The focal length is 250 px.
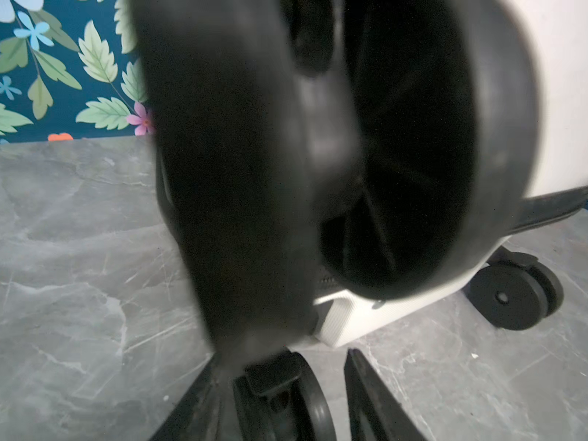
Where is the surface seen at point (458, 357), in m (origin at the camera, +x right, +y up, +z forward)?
(0.144, -0.112, 0.214)

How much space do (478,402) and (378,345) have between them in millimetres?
81

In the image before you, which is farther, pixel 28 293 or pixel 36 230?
pixel 36 230

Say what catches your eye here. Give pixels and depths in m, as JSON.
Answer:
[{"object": "wheel", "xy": [309, 401], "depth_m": 0.066}]

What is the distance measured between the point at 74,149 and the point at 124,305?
29.1 cm

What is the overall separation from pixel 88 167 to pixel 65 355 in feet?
0.835

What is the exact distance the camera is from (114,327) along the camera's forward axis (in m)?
0.192

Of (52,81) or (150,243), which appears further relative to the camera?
(52,81)

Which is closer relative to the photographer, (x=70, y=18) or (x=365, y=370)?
(x=365, y=370)

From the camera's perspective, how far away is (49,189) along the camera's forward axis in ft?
0.963

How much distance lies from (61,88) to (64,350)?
0.370 metres

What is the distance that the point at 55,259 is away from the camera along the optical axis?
22.7cm

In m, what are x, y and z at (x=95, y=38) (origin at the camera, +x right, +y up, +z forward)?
(-0.276, 0.237, 0.341)

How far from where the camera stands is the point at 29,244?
0.234 m

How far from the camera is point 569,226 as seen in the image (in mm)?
397

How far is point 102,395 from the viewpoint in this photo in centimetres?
16.1

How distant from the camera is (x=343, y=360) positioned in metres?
0.198

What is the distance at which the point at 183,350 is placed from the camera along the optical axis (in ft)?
0.615
